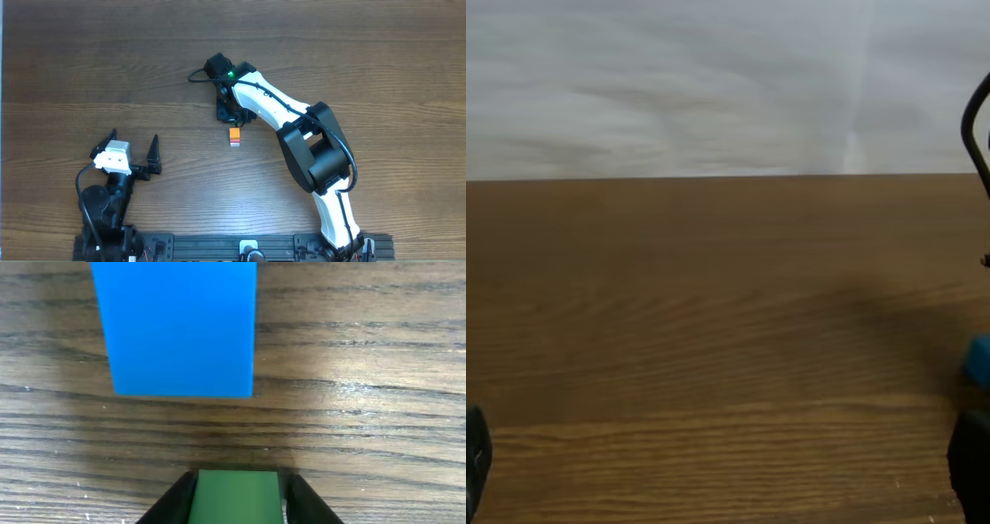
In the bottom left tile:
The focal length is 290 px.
Input: Need depth of the blue cube at pixel (176, 316) from the camera.
a. 10 cm b. 5 cm
Output: b. 5 cm
Input: distance from camera to pixel (303, 380)?
a. 4 cm b. 17 cm c. 8 cm
Output: c. 8 cm
Input: Is pixel (456, 401) less than 3.7 cm from the camera?
a. Yes b. No
Output: b. No
Input: Depth-wise, the green cube at pixel (234, 519) or pixel (84, 520): which comes first?
a. pixel (84, 520) b. the green cube at pixel (234, 519)
Output: b. the green cube at pixel (234, 519)
